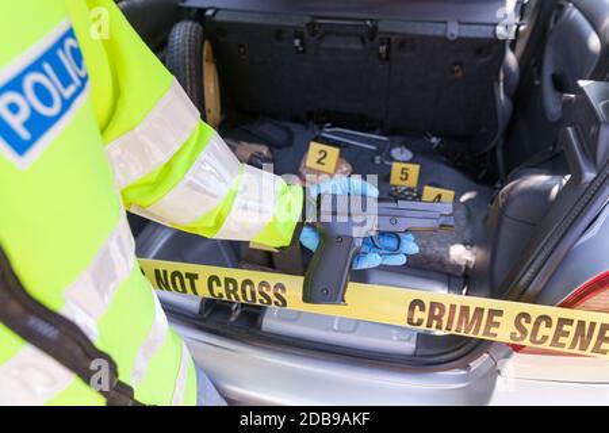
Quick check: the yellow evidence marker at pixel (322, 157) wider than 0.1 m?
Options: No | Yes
No
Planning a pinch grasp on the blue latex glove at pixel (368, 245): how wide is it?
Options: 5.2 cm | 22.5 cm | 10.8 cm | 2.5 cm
10.8 cm
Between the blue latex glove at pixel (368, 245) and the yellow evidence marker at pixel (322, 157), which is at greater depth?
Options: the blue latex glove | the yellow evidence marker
the yellow evidence marker
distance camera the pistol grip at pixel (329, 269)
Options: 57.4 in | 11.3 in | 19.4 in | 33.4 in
33.4 in
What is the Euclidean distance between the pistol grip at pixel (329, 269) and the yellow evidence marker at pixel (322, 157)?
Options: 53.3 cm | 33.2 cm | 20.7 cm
53.3 cm
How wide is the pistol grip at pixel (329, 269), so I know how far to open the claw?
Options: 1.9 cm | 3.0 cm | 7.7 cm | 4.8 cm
4.8 cm
